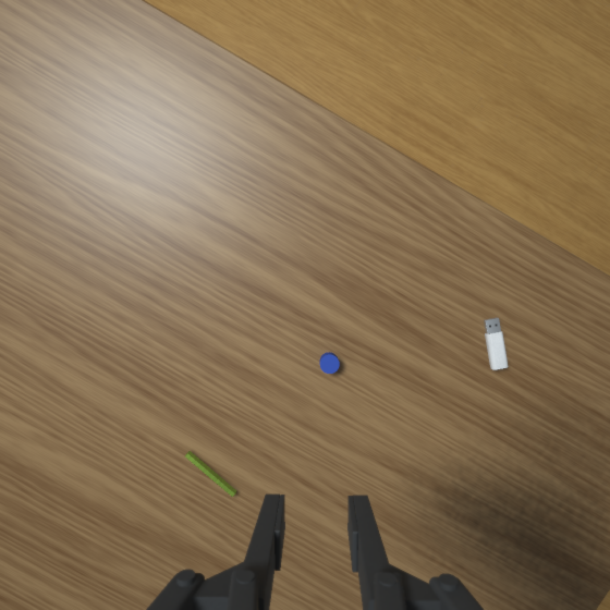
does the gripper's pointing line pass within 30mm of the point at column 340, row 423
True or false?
False
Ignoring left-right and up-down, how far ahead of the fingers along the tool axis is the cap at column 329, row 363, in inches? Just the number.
9.4
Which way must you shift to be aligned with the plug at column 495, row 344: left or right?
right
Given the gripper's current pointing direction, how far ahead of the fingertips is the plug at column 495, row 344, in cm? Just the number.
24.5
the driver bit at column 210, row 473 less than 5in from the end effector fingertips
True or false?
False
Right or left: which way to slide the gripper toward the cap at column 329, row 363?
right
